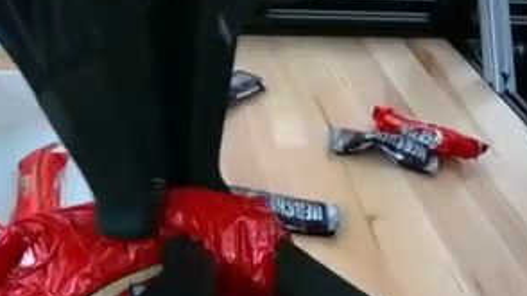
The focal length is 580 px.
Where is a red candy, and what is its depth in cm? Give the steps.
Location: (449, 144)
Endpoints: (373, 116), (479, 154)
Span in pixels = √((479 - 373)² + (154 - 116)²) = 113 px
Actual span ≈ 8.3 cm
Depth = focal length × actual span / span in pixels = 580 × 8.3 / 113 = 42.6 cm
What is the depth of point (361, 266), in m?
0.36
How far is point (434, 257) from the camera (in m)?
0.37
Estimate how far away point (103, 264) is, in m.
0.11
